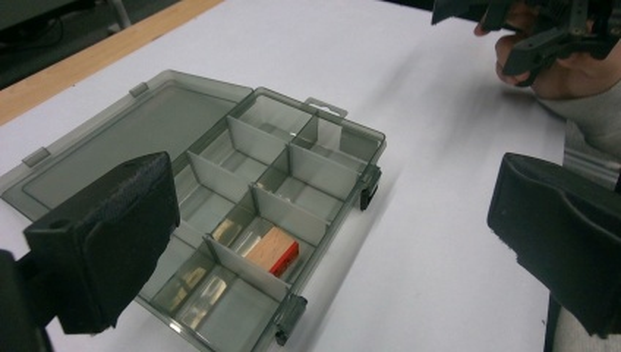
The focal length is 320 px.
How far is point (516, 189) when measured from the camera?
0.076m

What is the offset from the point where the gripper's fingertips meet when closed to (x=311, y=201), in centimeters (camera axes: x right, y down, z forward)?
(-0.9, 2.0, 15.9)

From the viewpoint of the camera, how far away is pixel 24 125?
326 mm

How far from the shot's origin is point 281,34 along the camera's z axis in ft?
1.499

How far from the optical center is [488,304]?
0.218 meters

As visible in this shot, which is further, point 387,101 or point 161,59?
point 161,59

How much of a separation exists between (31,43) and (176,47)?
6.376 feet

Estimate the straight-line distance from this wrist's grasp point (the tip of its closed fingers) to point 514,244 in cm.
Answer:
5.5

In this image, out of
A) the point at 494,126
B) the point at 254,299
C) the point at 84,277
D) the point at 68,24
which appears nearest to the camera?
the point at 84,277

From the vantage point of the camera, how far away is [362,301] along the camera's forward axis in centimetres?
21.8

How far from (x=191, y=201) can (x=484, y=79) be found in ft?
1.203

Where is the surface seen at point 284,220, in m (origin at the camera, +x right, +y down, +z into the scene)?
(-0.019, 0.034, 0.240)

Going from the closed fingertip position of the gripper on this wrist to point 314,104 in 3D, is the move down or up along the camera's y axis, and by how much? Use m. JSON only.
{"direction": "up", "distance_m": 0.069}

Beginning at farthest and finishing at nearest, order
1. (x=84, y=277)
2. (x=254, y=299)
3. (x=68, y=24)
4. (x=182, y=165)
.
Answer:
(x=68, y=24) > (x=182, y=165) > (x=254, y=299) > (x=84, y=277)

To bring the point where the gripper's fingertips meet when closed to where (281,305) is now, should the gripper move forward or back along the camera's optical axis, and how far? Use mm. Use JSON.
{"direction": "forward", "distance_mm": 64}

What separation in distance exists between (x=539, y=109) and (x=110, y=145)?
1.499 ft

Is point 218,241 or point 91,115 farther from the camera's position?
point 91,115

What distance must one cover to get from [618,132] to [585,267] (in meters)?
0.356

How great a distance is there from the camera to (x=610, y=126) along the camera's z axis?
0.310m

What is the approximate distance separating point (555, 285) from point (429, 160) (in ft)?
0.808

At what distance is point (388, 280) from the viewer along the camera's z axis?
0.228 meters

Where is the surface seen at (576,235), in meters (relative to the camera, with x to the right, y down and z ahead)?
(0.052, 0.012, 0.062)

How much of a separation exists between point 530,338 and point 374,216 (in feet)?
0.425

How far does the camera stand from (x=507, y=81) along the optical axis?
1.055 ft

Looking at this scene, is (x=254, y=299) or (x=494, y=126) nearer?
(x=254, y=299)

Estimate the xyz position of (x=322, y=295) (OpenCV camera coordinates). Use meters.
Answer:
(0.009, 0.083, 0.220)

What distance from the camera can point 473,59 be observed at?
1.384ft
